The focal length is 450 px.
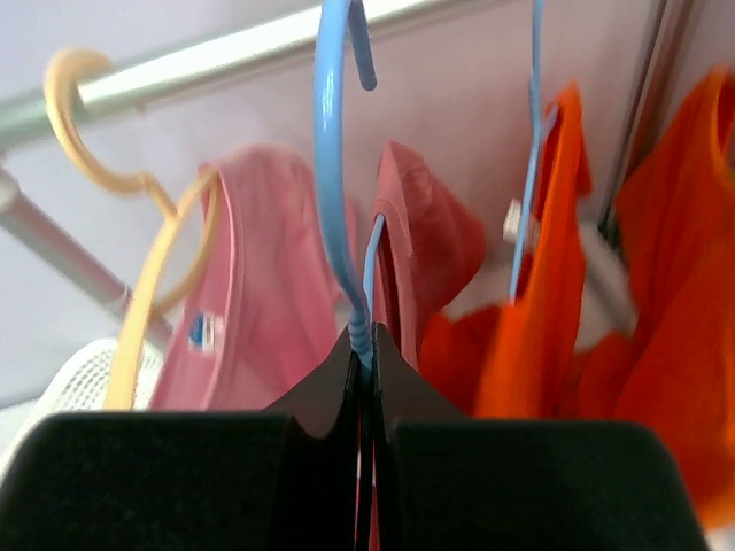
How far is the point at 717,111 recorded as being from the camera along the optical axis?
347mm

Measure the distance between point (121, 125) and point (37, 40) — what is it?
0.087 meters

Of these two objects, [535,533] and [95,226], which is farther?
[95,226]

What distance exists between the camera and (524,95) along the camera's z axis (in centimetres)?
49.0

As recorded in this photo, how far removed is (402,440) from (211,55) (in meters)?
0.201

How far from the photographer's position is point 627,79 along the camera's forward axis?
49.8cm

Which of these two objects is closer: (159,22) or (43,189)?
(159,22)

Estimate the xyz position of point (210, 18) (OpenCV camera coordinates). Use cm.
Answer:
(-13.2, -21.6, 37.2)

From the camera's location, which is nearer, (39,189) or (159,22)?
(159,22)

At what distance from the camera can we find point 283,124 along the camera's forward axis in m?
0.462

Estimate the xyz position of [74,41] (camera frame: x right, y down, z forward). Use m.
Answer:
(-0.242, -0.193, 0.366)

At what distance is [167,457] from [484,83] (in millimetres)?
505

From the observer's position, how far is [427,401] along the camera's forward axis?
0.277 feet

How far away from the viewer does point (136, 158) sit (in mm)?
461

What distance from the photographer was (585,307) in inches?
24.84

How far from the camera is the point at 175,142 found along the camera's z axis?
45.5 cm

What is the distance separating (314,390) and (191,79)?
16.6cm

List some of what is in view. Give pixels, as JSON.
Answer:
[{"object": "blue hanger", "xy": [333, 172]}, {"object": "yellow hanger", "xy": [149, 270]}]
